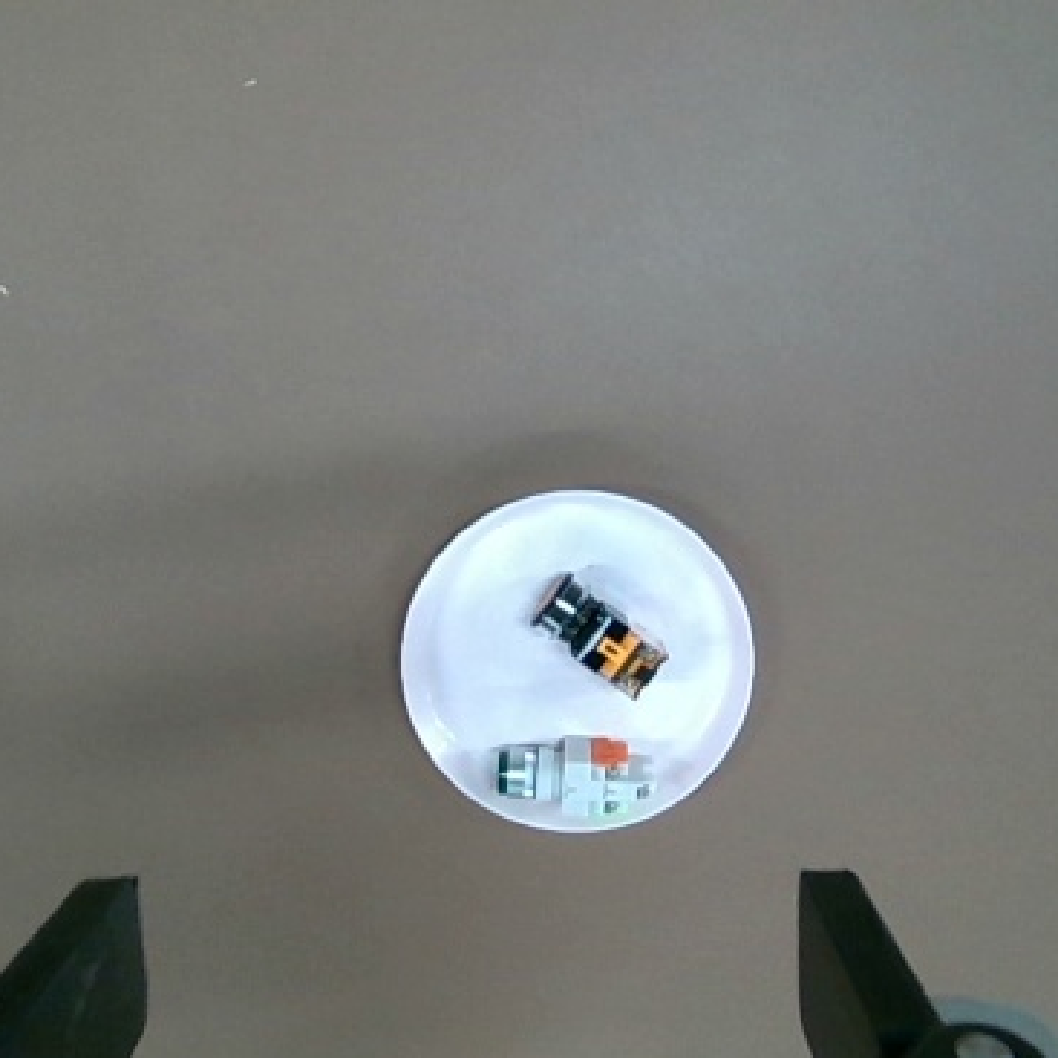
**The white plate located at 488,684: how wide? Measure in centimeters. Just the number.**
18.8

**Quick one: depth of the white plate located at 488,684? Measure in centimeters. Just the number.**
60.5

